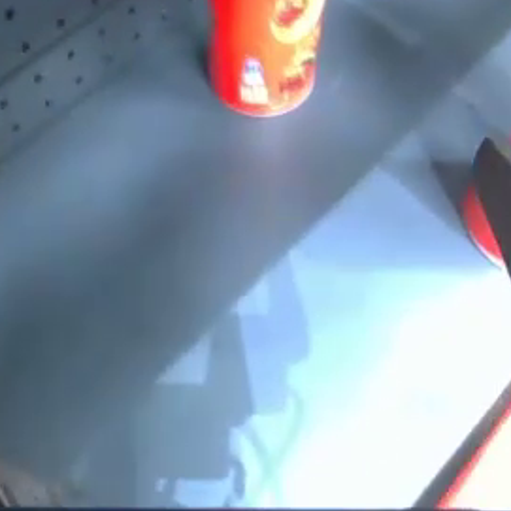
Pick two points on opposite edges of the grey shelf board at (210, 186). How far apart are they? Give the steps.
Physical size ≈ 27.4 cm
Opposite edges: (34, 138), (490, 264)
Apparent size = √((490 - 34)² + (264 - 138)²) = 473 px
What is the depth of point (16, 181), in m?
0.38
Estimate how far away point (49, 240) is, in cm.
35.8
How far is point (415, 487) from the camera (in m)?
0.28
